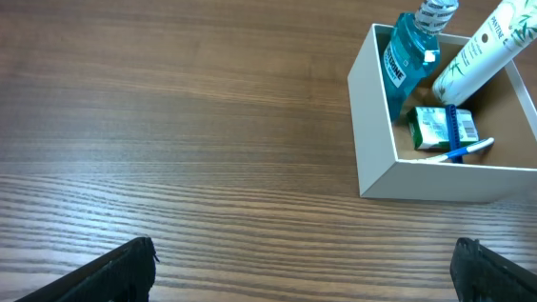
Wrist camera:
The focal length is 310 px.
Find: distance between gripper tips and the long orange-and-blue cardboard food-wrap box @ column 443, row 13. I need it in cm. Not found
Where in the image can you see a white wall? White wall not visible
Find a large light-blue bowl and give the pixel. Can't see any large light-blue bowl
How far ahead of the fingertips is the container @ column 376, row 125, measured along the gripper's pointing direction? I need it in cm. Approximately 23.2 cm
